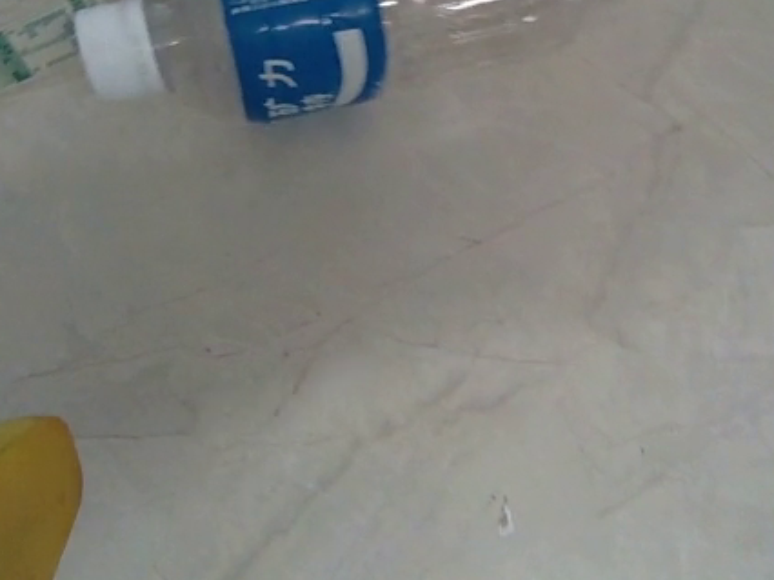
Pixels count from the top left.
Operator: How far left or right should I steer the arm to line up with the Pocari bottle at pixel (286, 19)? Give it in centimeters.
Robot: 4.1 centimeters left.
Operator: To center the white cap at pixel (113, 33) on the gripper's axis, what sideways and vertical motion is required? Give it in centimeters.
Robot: 9.3 centimeters left, 2.1 centimeters up.
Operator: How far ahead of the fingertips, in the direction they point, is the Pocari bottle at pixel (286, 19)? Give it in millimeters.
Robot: 137 millimeters.
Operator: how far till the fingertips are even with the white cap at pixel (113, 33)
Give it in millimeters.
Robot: 141 millimeters.
